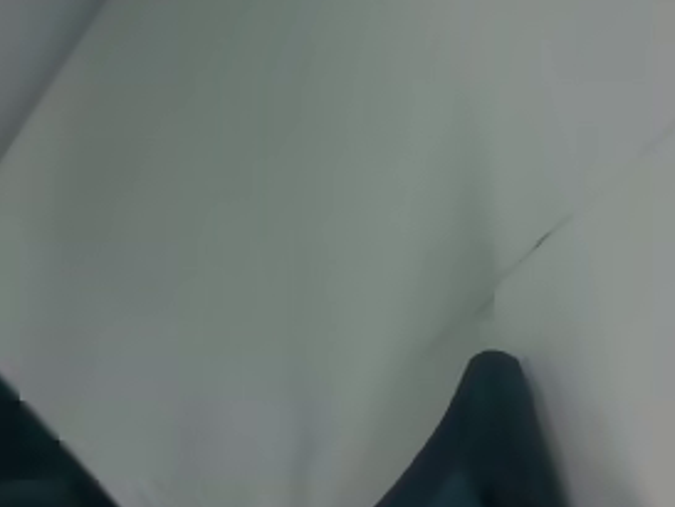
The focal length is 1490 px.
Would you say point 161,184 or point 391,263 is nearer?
point 391,263

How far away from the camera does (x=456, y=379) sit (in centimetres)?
47.1

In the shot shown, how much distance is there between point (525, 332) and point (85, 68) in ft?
2.325

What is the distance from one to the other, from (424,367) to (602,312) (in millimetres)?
85

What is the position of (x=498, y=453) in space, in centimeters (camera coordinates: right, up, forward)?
(4.3, -5.4, 41.4)

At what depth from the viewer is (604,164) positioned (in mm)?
448

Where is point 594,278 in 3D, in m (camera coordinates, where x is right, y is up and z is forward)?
(0.071, -0.007, 0.429)

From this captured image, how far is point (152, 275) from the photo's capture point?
0.772 metres

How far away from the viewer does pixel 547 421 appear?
0.421 metres

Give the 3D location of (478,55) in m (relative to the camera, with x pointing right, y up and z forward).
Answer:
(0.050, 0.071, 0.545)

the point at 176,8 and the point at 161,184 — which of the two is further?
the point at 176,8

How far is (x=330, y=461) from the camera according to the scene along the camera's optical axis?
521 mm

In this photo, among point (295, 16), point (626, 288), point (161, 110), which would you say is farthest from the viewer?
point (161, 110)

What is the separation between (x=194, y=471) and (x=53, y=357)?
27.4 cm

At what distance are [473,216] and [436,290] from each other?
0.028m

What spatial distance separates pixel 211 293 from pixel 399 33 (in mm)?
154

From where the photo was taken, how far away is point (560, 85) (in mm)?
488

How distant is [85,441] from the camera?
757 mm

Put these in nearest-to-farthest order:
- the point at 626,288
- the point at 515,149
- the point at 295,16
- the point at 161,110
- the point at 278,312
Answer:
the point at 626,288 < the point at 515,149 < the point at 278,312 < the point at 295,16 < the point at 161,110

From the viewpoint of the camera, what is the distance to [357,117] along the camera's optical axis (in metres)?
0.621

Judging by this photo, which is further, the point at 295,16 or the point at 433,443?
the point at 295,16

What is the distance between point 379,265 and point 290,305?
6.7cm

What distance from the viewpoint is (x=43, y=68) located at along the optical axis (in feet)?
3.826
